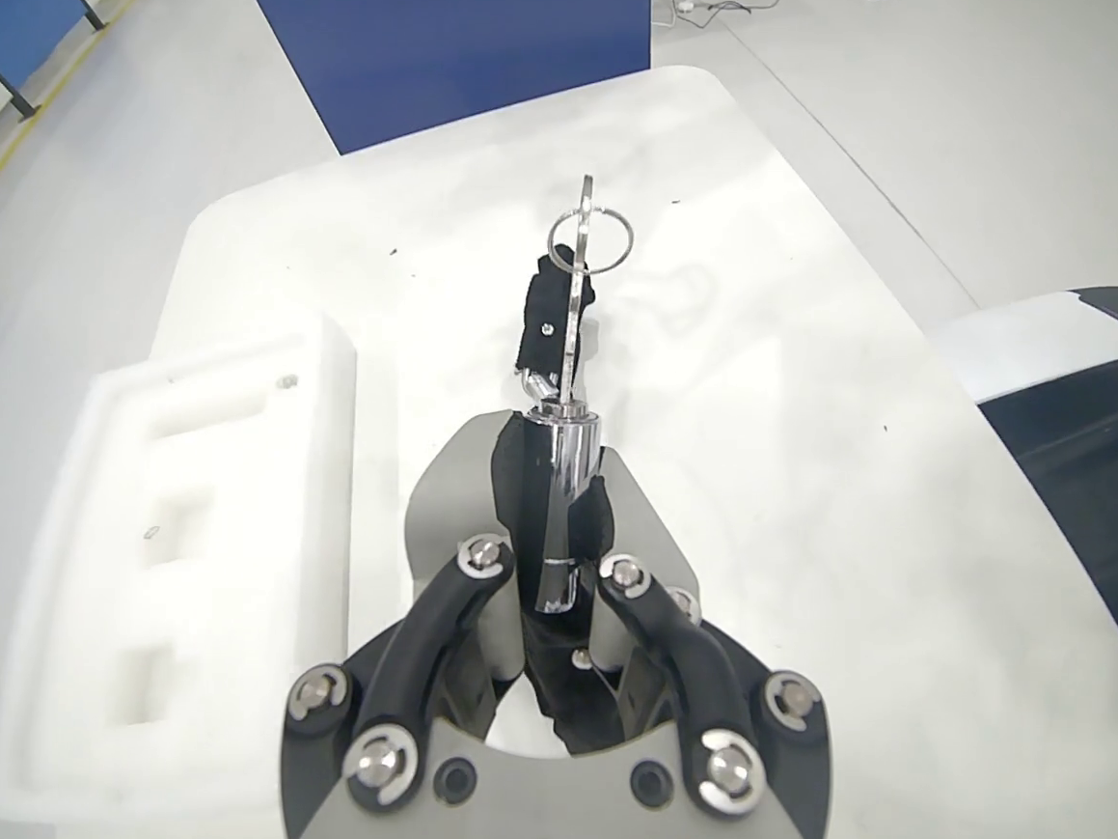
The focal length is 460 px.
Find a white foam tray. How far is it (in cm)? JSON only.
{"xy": [185, 581], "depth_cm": 26.2}
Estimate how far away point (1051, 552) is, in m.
0.224
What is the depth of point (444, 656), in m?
0.075
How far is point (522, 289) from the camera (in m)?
0.373
